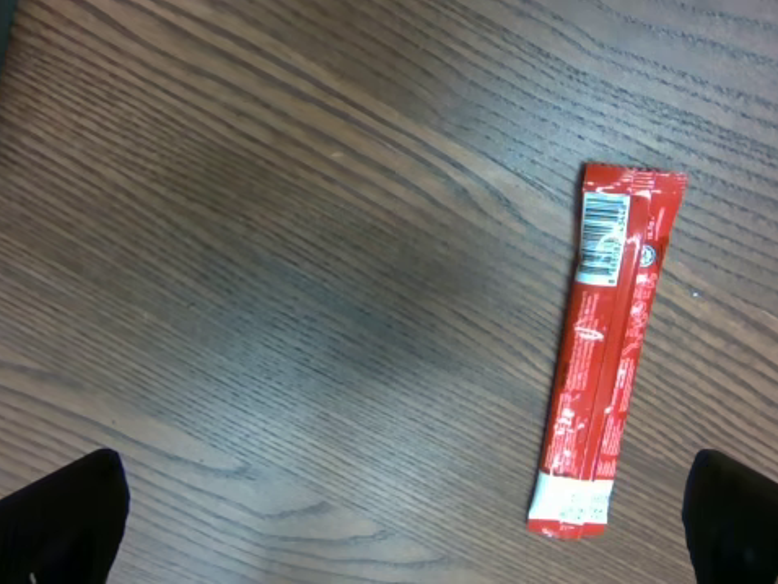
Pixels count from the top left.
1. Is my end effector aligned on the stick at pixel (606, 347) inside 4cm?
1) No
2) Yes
1
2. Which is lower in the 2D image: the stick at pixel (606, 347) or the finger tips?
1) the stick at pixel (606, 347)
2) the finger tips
2
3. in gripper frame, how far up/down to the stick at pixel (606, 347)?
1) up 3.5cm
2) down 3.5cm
2
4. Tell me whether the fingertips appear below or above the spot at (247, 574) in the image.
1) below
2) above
2
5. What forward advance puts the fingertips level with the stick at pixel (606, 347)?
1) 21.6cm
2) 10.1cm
2
